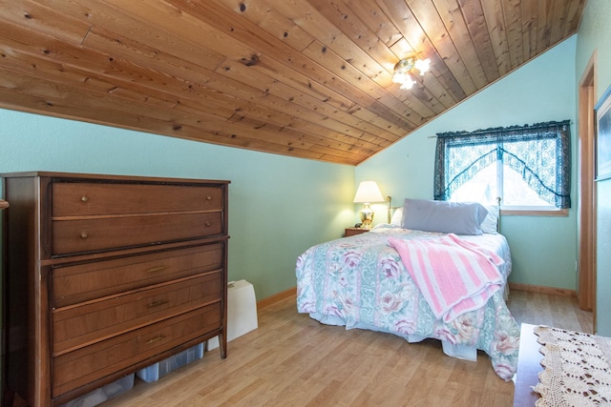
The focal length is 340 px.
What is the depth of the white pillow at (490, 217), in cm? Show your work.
Opposite edges: (490, 204), (488, 233)
True size: about 30.8 cm
Size in pixels = sqrt((490 - 488)^2 + (233 - 204)^2) = 29 px
Depth = focal length * true size / size in pixels = 340 * 30.8 / 29 = 361.1 cm
